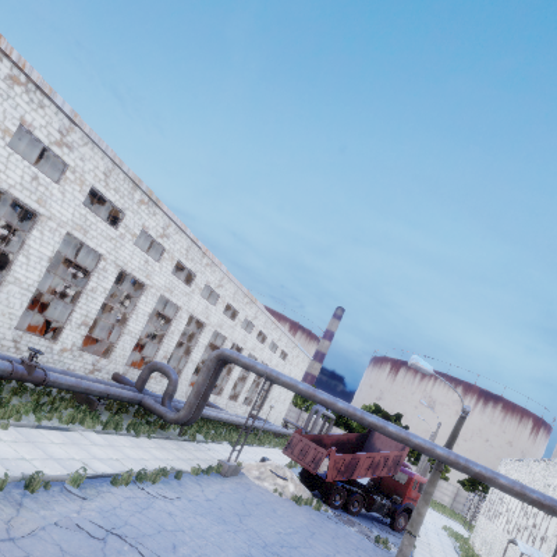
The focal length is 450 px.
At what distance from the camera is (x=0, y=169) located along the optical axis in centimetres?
1628

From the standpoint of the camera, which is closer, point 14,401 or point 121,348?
point 14,401

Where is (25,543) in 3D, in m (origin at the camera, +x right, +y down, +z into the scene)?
(-4.56, 4.79, 7.18)

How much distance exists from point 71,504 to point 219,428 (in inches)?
916

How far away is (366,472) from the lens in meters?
25.7

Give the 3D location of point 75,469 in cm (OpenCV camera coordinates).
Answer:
(-575, 543, 1157)

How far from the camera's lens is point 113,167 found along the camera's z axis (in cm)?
2145

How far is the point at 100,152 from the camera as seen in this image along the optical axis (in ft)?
67.2

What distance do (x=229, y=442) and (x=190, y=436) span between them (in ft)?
21.0

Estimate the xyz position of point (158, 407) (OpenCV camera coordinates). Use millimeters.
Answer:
(-6201, 6581, 21574)

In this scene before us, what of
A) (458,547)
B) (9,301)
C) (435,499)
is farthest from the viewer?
(435,499)

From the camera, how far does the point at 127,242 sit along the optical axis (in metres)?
23.9

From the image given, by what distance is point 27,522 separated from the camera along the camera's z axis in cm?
768

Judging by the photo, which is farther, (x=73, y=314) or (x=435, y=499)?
(x=435, y=499)

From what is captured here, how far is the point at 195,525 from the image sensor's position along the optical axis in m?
12.2

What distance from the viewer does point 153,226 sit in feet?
83.6

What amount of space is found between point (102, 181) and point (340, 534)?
19899mm

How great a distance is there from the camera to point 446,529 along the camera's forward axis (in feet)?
136

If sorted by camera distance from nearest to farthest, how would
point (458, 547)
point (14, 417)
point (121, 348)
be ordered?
point (14, 417)
point (121, 348)
point (458, 547)

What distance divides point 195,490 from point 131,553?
678 cm

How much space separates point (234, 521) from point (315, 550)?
11.5ft

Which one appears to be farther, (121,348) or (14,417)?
(121,348)

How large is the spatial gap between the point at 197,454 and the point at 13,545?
14.8m
